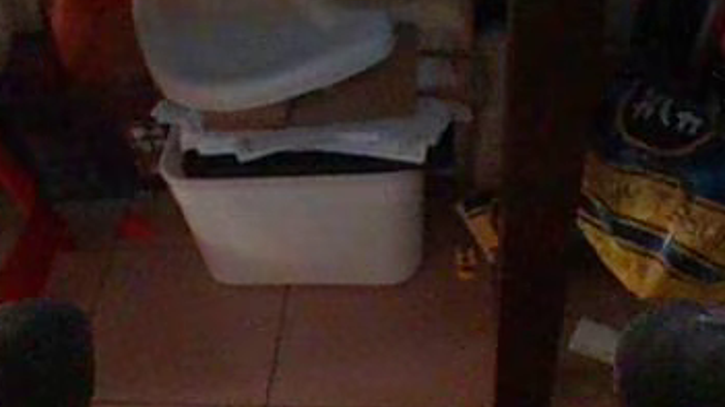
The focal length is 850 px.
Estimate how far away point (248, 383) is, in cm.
102.1
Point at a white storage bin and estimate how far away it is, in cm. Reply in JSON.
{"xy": [333, 226], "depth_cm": 100.4}
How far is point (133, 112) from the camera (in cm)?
118.7
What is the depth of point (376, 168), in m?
0.933
